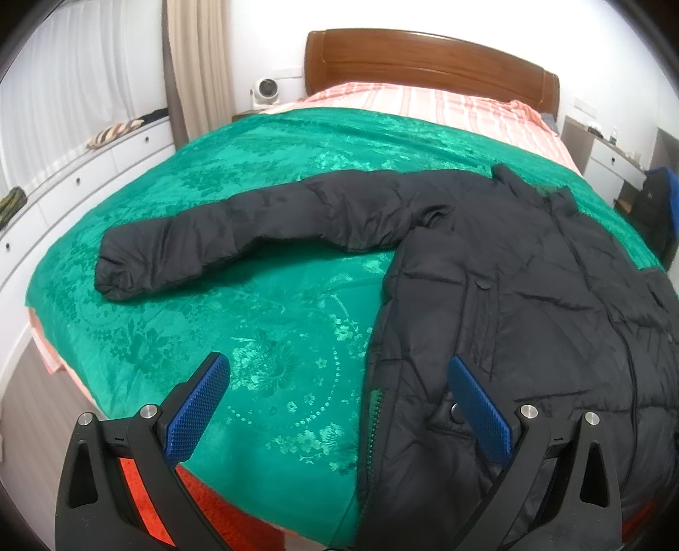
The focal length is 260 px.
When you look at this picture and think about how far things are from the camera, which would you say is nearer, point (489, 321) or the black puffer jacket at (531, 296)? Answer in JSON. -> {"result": "point (489, 321)"}
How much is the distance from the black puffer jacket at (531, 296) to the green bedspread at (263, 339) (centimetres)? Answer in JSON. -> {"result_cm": 23}
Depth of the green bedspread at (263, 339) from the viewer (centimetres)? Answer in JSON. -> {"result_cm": 18}
